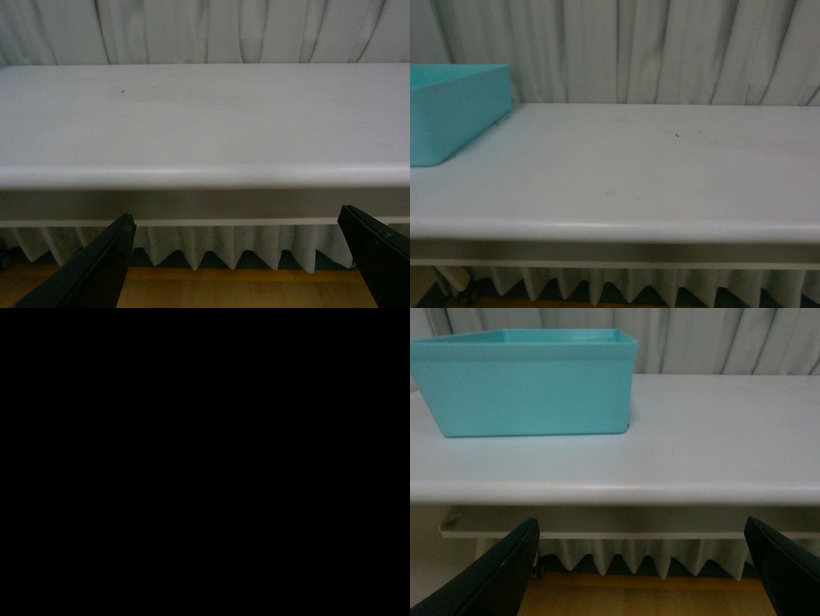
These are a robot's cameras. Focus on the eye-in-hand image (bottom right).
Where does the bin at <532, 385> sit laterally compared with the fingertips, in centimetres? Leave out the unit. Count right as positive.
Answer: -10.5
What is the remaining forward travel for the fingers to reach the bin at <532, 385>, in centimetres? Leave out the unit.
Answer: 23.0
